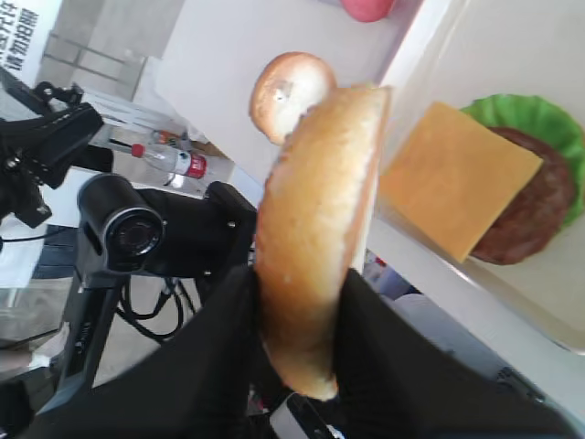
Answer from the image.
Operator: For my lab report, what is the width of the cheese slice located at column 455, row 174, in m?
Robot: I'd estimate 0.087 m.
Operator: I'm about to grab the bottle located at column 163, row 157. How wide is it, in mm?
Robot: 63 mm
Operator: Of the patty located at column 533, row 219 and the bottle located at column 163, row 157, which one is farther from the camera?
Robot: The more distant is the bottle.
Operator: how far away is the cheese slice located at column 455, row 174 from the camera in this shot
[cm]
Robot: Close to 31.8 cm.
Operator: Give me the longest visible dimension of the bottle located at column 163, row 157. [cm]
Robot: Probably 21.5 cm.
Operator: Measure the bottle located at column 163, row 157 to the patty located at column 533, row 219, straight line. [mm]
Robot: They're about 1018 mm apart.
